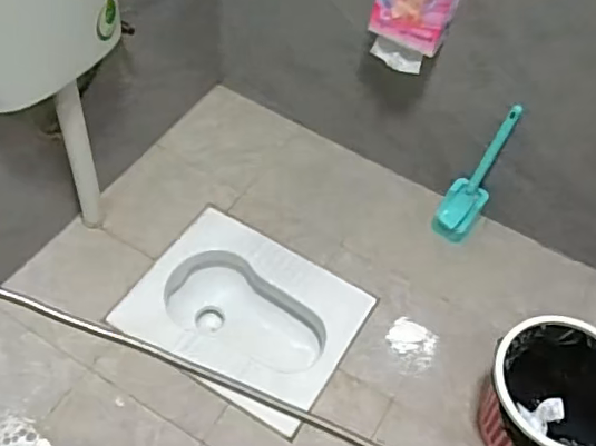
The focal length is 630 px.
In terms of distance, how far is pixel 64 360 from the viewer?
148.5 centimetres

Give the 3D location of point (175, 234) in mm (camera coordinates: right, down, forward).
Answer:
(-344, 31, 1781)

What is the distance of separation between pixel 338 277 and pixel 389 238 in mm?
239

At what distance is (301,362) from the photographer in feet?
5.407

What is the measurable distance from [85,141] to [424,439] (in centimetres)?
102.0

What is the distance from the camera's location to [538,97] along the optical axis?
1.479 metres

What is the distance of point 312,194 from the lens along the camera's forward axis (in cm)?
182.6

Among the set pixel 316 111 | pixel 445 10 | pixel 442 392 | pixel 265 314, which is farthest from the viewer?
pixel 316 111

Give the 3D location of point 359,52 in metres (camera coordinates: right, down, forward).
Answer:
(0.166, -0.462, 1.710)

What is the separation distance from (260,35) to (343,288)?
2.536ft

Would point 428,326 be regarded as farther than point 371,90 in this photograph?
No

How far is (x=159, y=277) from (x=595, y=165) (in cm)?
111.6

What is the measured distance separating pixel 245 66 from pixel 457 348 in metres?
1.005

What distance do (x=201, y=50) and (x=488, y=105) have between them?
81.8 cm

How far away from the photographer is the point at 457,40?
147.1cm

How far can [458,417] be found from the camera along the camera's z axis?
1450mm

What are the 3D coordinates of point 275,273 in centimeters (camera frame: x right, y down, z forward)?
(-5.8, 13.0, 164.9)

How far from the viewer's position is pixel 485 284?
1.642 meters

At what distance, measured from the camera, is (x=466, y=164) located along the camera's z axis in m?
1.684

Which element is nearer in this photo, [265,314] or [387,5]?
[387,5]

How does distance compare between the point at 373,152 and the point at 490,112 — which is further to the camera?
the point at 373,152

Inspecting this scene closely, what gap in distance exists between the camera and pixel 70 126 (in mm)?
1375

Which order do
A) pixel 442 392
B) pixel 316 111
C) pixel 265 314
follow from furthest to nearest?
pixel 316 111
pixel 265 314
pixel 442 392
